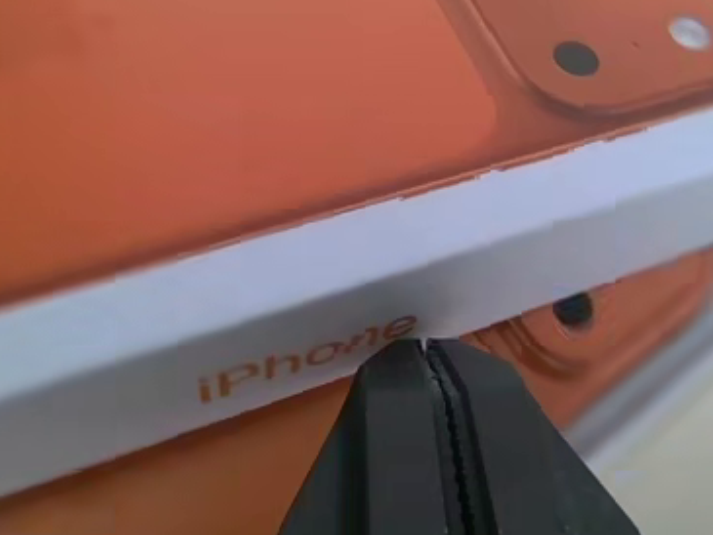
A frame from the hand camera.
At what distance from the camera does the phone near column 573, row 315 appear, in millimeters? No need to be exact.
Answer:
Roughly 117mm
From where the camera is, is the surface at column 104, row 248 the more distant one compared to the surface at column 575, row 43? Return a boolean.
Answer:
False
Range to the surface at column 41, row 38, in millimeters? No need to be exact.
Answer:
Roughly 96mm
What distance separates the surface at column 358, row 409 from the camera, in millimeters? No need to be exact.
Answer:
Roughly 75mm
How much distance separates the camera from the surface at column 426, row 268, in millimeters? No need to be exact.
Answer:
Roughly 90mm
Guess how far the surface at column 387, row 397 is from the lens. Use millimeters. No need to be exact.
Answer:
Roughly 76mm
